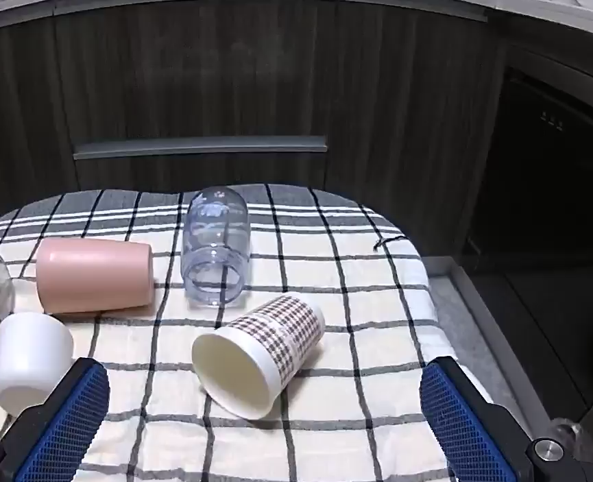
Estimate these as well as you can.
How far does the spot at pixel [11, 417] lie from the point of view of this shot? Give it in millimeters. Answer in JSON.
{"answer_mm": 258}
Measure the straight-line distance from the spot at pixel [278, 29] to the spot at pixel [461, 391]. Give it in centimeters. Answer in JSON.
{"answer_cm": 82.8}
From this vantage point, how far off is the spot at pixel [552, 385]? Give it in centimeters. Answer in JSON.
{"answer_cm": 71.2}
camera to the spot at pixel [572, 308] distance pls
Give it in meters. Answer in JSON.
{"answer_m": 0.671}
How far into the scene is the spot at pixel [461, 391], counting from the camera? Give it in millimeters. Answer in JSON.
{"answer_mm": 92}
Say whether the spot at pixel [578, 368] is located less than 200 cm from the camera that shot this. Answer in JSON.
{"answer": true}
